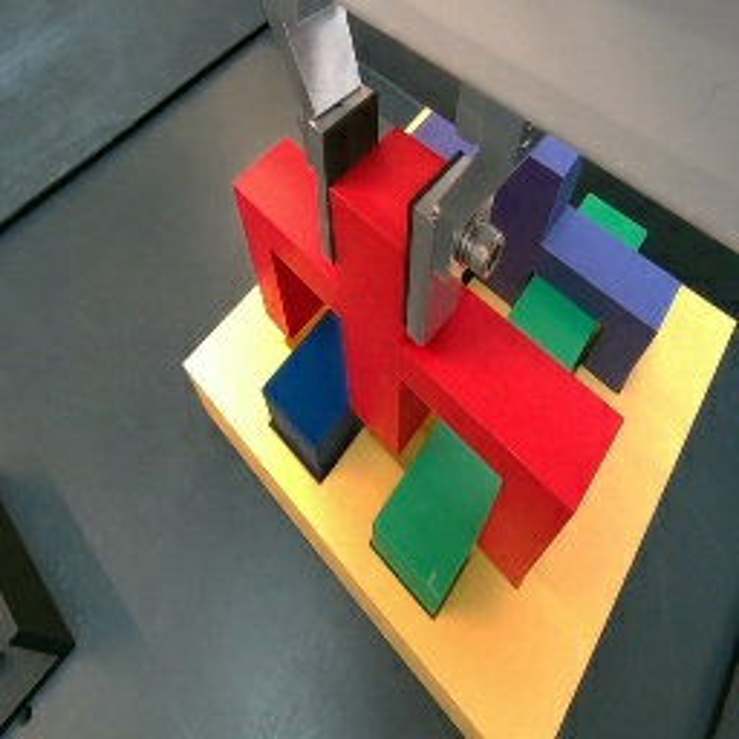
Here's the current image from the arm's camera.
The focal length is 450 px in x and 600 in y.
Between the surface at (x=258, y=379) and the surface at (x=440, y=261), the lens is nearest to the surface at (x=440, y=261).
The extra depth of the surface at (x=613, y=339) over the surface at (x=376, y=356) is 0.063 m.
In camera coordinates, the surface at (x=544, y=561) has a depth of 0.214 m.
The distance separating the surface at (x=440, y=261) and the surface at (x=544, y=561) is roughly 0.148 m.
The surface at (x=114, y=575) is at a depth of 0.267 m.
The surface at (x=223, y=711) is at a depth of 0.239 m.
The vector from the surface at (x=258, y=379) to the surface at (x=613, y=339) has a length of 0.191 m.
